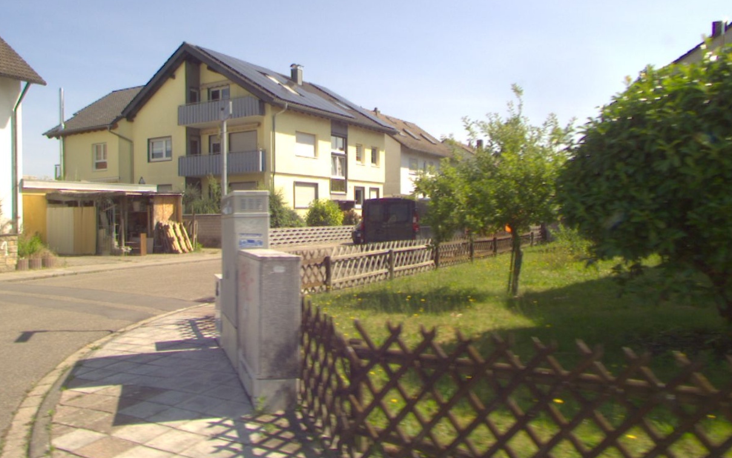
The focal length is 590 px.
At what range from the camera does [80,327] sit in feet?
25.1

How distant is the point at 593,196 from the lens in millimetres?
5524

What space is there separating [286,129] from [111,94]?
61.4 feet

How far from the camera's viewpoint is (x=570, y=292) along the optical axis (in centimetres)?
1009

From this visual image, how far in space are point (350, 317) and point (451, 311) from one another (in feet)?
4.65

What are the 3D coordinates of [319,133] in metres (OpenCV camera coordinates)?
(-2.79, -5.36, 34.68)

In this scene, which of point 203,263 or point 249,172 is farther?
point 249,172

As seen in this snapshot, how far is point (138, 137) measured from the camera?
35154 millimetres

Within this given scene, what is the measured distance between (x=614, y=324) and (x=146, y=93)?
32133 mm

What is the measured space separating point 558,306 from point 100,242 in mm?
18366

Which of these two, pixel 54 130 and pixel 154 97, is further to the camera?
pixel 54 130

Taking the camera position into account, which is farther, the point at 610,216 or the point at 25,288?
the point at 25,288

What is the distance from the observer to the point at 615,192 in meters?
5.23

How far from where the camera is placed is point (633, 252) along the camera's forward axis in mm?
5019

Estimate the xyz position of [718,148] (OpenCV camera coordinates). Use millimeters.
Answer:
(2531, -569, 4690)

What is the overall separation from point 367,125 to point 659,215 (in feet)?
111

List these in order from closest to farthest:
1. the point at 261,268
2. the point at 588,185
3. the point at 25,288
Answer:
the point at 261,268
the point at 588,185
the point at 25,288

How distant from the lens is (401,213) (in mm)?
19859

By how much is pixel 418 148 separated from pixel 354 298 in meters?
43.6

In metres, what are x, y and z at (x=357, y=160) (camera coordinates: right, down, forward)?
(-0.68, -4.40, 39.94)

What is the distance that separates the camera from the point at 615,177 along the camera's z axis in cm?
525

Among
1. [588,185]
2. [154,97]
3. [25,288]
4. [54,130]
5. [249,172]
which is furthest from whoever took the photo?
[54,130]

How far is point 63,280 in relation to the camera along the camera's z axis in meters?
13.3
